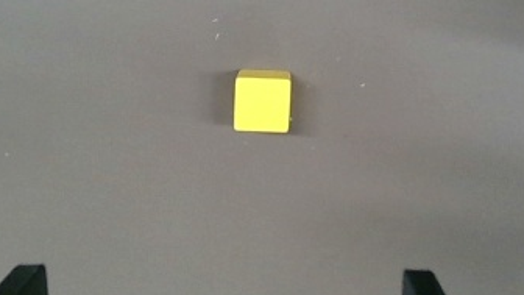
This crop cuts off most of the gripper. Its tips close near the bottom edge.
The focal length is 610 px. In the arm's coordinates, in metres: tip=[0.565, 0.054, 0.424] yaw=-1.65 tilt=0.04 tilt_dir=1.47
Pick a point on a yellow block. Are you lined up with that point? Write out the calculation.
Yellow block: at (261, 89)
Going straight down, the gripper lands at: (270, 83)
Offset right in the picture: about -0.008 m
Offset up in the picture: about -0.006 m
Picture right, in the arm's axes = (cos(yaw), sin(yaw)) = (cos(-1.65), sin(-1.65)) = (-0.079, -0.997)
Picture up, in the arm's axes = (-sin(yaw), cos(yaw)) = (0.997, -0.079)
Move = offset right * picture right + offset up * picture up = -0.008 * (-0.079, -0.997) + (-0.006) * (0.997, -0.079) = (-0.005, 0.008) m
Target = tip + move = (0.565, 0.054) + (-0.005, 0.008) = (0.560, 0.062) m
Length of the move = sqrt((-0.005)^2 + 0.008^2) = 0.009 m
Lined up (within 0.02 m)? 0.009 < 0.02, so yes
